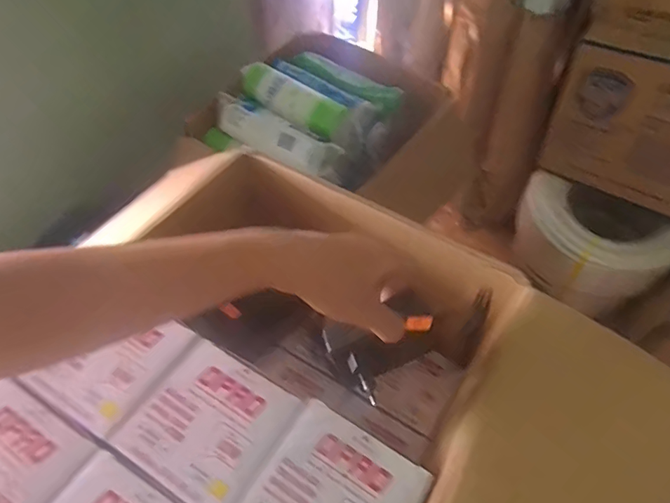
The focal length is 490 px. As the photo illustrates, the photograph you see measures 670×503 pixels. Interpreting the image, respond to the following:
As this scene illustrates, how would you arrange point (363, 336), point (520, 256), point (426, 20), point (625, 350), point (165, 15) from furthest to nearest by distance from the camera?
point (426, 20) > point (520, 256) > point (165, 15) > point (363, 336) > point (625, 350)

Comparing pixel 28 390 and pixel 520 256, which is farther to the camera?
pixel 520 256

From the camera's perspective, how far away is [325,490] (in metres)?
0.33

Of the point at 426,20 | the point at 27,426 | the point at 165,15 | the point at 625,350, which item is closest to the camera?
the point at 27,426

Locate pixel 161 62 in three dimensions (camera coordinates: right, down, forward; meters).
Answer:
(-0.398, -0.431, 1.118)

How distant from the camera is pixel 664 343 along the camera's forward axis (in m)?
1.20

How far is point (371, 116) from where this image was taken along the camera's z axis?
3.585ft

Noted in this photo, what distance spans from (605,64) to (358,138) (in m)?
0.77

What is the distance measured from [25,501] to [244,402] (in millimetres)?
151

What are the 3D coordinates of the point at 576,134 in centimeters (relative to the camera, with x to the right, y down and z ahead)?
(69.8, -33.8, 140.9)

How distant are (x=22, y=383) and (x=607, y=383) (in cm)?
45.0

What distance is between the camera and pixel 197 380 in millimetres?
380

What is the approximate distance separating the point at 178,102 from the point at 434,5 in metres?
1.35

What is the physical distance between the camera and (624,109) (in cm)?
133.0

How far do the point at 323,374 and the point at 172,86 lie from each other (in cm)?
94.4

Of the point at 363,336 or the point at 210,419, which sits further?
the point at 363,336

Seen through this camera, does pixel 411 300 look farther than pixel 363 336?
No

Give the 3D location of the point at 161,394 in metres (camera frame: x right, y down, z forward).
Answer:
(-0.132, 0.108, 0.372)

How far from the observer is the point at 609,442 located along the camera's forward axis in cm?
36.7

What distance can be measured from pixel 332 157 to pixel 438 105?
28.8 cm

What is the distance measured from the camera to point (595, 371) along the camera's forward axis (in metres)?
0.39

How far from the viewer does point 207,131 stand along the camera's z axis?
103.8 centimetres

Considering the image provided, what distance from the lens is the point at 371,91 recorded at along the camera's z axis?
118.1cm
